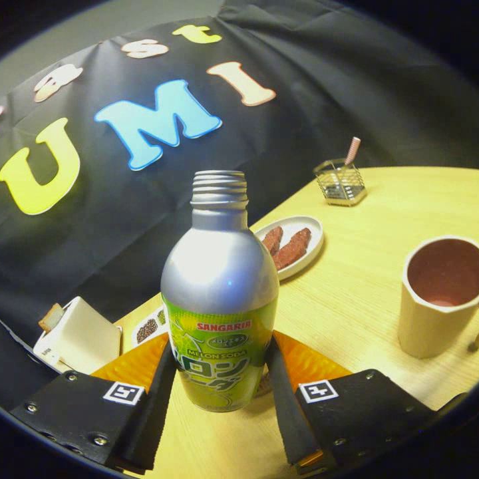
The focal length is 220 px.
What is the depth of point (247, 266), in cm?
9.5
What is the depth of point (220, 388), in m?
0.109
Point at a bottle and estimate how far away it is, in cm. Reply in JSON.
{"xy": [220, 277], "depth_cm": 9.1}
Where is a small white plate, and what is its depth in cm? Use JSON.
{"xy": [291, 223], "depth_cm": 50.2}
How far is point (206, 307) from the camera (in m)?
0.090
